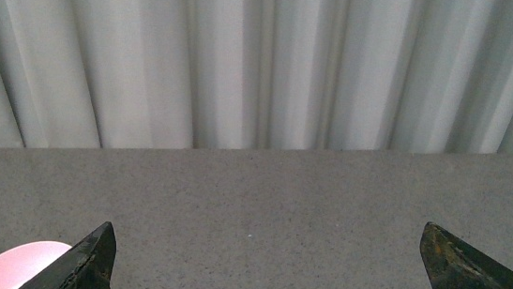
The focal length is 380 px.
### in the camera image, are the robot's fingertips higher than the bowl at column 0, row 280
Yes.

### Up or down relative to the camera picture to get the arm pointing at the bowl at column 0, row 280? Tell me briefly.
Down, in its own frame.

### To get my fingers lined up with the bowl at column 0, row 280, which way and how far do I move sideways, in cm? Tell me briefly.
About 25.7 cm to the left, I think.

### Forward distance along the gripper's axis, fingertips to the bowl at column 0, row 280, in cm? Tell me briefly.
Looks like 19.8 cm.

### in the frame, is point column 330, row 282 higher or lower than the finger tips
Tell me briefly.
Point column 330, row 282 is lower in the frame.

